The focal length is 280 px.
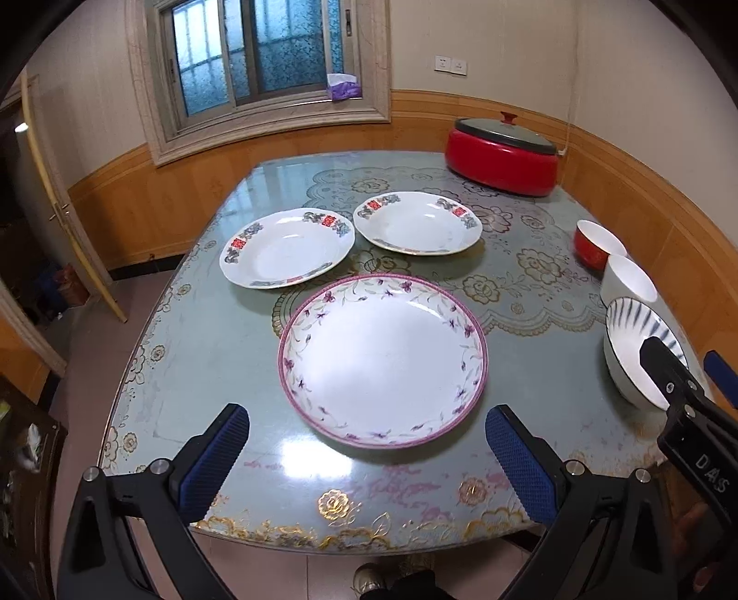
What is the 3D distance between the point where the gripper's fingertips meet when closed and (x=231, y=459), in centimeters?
6.8

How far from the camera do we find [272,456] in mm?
217

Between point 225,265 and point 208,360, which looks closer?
point 208,360

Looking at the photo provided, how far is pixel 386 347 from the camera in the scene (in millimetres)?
276

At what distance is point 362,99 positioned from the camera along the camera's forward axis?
1.03 meters

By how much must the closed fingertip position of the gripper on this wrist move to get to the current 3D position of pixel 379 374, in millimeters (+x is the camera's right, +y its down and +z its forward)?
(12, 13, 128)

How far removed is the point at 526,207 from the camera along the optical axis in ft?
1.65

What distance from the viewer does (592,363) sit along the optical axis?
0.832ft

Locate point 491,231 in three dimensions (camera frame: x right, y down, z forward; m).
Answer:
(0.212, -0.154, 0.427)

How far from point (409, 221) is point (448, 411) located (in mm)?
305

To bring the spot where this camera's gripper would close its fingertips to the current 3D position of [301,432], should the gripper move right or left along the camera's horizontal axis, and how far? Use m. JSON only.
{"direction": "left", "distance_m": 0.057}

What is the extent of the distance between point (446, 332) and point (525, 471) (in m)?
0.22

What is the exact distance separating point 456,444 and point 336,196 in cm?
48.4

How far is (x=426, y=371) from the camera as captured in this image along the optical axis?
0.26 m

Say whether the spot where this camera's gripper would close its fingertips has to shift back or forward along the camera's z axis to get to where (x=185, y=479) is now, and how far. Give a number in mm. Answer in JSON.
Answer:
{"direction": "back", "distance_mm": 73}

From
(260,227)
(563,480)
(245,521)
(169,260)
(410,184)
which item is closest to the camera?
(563,480)

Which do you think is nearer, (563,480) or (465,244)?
(563,480)

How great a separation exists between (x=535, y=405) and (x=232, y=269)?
38.3cm

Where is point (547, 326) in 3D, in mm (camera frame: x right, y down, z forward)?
(220, 5, 292)

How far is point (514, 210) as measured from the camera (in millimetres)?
488

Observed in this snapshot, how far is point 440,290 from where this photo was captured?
29.2 centimetres

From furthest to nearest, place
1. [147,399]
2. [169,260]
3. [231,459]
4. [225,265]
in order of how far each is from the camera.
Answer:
[169,260]
[225,265]
[147,399]
[231,459]

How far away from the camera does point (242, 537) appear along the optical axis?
0.17 meters

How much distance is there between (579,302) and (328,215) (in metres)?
0.39

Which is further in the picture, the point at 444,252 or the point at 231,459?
the point at 444,252

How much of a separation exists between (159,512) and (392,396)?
215 millimetres

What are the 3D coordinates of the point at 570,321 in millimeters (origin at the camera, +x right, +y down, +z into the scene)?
(265, -2, 297)
